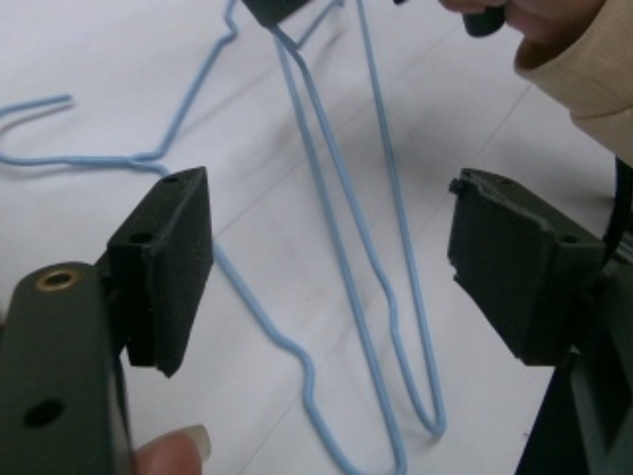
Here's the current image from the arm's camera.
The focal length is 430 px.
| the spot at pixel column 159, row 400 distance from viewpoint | 19.7 centimetres |
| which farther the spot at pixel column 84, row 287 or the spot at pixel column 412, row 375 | the spot at pixel column 412, row 375 |
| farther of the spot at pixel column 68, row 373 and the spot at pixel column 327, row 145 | the spot at pixel column 327, row 145 |
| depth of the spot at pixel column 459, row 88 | 37.9 centimetres |
